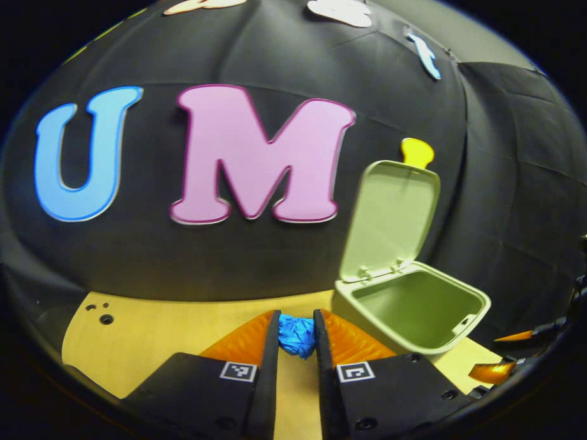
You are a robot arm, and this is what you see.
Depth to the point at 161,231, please. Roughly is fine. -> 37 centimeters
100 centimeters: is the point at 209,223 farther than that from the camera? -> no
Depth check: which is nearer the camera, the point at 285,81 or the point at 331,365? -> the point at 331,365
Checking: how far is the wooden desktop at 154,334 from my camera right now? Roughly is fine. -> 36 centimeters
Measure the straight-line distance from the point at 331,365 to the wooden desktop at 154,334. Roughly is fine. -> 55 centimeters
